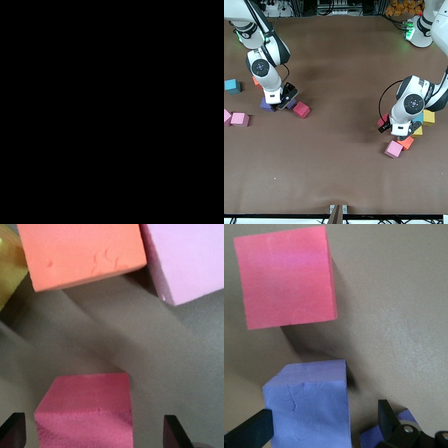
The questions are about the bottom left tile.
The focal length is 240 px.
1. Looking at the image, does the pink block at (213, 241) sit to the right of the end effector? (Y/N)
Y
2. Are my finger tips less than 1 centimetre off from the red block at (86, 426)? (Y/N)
N
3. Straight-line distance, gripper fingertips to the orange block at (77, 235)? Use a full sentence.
Measured at the fingertips, my distance to the orange block at (77, 235) is 12.3 centimetres.
